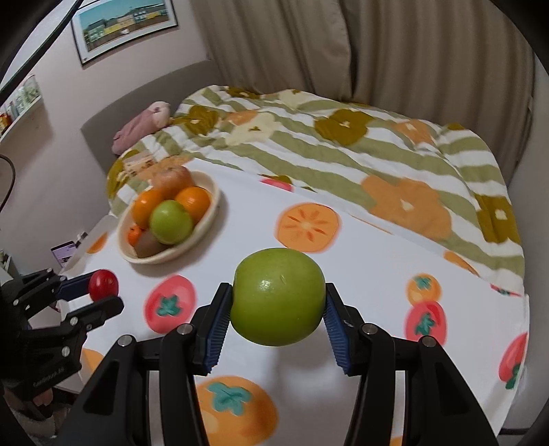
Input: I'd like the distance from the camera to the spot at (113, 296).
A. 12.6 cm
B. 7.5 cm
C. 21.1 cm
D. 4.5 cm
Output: A
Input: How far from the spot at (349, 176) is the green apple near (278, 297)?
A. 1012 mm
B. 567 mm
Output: B
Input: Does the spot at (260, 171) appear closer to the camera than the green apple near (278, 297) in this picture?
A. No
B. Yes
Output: A
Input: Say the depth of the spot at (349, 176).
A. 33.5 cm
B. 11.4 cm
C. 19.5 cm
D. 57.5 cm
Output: D
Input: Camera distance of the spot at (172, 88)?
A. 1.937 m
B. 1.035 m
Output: B
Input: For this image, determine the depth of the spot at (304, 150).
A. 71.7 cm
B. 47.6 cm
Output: A
